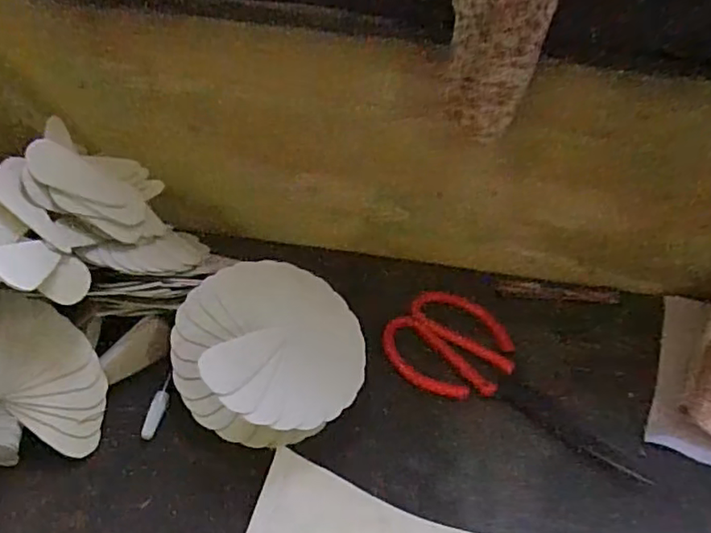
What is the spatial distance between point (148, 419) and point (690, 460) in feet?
1.25

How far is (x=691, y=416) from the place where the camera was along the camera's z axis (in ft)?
1.54

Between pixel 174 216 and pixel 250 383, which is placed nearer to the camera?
pixel 250 383

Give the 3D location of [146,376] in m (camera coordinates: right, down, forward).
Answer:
(-0.153, 0.080, 0.412)

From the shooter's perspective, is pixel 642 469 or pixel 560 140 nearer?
pixel 642 469

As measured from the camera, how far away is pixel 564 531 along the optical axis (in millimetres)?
396

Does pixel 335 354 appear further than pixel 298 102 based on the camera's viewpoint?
No

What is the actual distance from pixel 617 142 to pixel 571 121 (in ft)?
0.12

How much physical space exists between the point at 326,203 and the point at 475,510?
270 mm

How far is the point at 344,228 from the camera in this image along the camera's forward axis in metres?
0.53

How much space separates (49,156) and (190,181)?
0.14 meters

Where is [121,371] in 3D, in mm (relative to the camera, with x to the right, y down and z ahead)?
(-168, 75, 404)

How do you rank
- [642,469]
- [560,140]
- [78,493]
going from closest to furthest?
[78,493] → [642,469] → [560,140]

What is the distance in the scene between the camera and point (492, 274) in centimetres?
54.6

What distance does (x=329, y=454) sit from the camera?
16.11 inches

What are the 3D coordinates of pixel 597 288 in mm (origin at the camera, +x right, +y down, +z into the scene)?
(202, 24, 552)

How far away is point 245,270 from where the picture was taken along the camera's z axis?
438 millimetres

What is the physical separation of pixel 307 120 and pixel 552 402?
11.26 inches

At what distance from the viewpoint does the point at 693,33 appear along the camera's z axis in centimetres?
42.4

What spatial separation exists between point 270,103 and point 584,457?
0.35 m

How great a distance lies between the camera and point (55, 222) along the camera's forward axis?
377mm

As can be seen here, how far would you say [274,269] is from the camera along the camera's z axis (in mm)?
444

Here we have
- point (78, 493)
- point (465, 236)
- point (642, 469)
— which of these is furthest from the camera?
point (465, 236)
